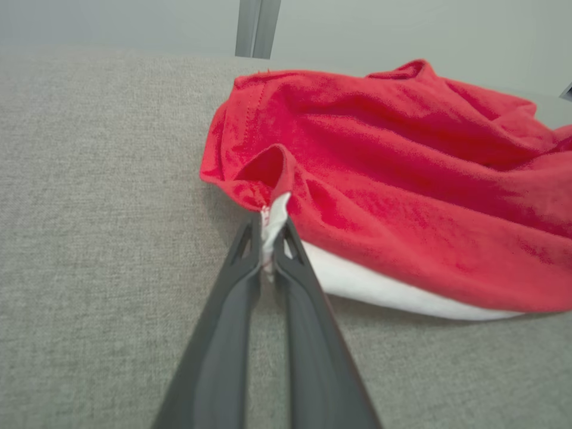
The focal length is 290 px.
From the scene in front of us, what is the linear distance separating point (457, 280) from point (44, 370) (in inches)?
6.71

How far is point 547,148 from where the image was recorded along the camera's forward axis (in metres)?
0.160

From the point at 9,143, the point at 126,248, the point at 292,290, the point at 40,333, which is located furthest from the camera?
the point at 9,143

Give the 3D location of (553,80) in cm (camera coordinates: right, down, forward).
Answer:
(79.4, -39.7, 88.7)

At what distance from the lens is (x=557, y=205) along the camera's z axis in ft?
0.502

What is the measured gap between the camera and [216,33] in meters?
0.540

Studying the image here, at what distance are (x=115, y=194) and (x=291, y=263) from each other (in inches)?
4.28

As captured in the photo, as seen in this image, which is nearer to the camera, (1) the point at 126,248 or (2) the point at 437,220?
(1) the point at 126,248

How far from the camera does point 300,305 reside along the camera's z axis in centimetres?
7.0

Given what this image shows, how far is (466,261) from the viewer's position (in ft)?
0.488

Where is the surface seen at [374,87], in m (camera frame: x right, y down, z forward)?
(0.045, -0.065, 0.150)

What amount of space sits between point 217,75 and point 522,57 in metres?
0.922

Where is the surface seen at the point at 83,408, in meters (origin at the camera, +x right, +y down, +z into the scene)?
(-0.067, 0.065, 0.089)

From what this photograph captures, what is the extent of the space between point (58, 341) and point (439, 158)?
186 mm

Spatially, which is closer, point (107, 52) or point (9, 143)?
point (9, 143)

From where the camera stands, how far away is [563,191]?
15.2cm

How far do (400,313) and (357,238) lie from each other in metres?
0.042

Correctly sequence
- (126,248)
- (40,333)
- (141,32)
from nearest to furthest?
1. (40,333)
2. (126,248)
3. (141,32)

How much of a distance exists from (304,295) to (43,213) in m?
0.131

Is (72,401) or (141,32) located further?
(141,32)

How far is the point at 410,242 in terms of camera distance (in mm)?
147

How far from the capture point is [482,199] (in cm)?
15.6

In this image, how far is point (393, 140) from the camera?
15.5 cm
